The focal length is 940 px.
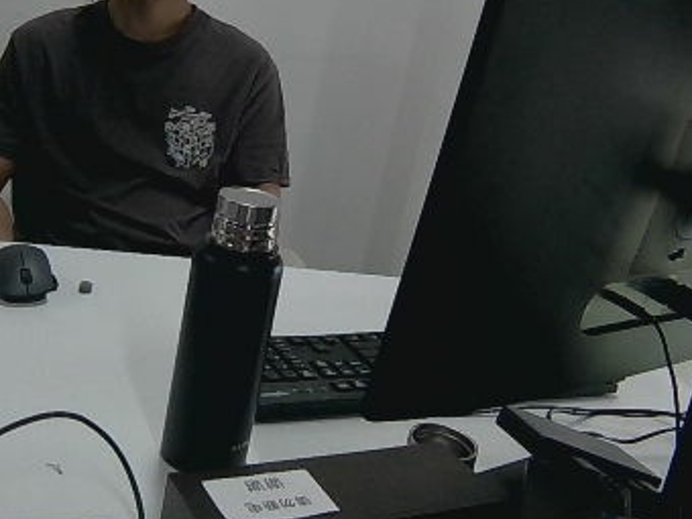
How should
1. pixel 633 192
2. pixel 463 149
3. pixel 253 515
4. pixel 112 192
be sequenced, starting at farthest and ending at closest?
pixel 112 192 > pixel 633 192 > pixel 253 515 > pixel 463 149

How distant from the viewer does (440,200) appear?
21.47 inches

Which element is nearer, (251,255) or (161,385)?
(251,255)

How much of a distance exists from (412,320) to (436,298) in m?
0.020

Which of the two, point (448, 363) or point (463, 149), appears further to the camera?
point (448, 363)

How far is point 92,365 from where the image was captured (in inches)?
34.59

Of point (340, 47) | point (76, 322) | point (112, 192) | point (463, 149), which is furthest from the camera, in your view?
point (340, 47)

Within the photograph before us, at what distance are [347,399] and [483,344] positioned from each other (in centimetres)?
28.0

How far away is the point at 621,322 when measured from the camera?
0.727 meters

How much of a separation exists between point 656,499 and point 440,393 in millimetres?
275

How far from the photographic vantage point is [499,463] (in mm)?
872

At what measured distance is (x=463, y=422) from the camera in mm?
917

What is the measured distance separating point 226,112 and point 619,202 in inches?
38.09

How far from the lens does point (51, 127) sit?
1.470 metres

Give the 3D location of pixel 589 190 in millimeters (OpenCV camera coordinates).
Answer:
(158, -45, 623)

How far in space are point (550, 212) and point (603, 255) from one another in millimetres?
82

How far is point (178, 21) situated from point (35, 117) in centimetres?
27.7

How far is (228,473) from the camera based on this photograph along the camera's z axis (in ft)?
2.093

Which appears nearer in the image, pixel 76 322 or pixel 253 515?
pixel 253 515

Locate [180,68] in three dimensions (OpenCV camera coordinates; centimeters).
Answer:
(-26.8, -30.9, 149.9)

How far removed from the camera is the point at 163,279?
1111 mm

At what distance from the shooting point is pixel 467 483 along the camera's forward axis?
0.690 metres

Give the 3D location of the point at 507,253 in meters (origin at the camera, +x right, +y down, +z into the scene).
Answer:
(0.102, -0.004, 0.601)
